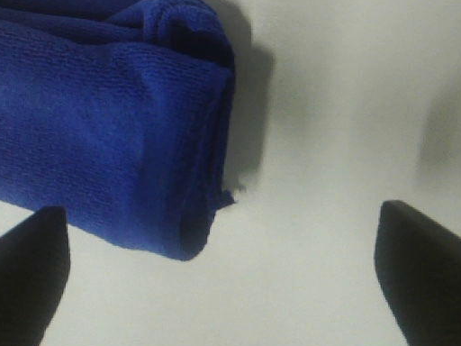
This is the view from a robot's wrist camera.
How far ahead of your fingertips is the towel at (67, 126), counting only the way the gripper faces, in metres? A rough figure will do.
0.04
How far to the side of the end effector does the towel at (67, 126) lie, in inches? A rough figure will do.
left by 2
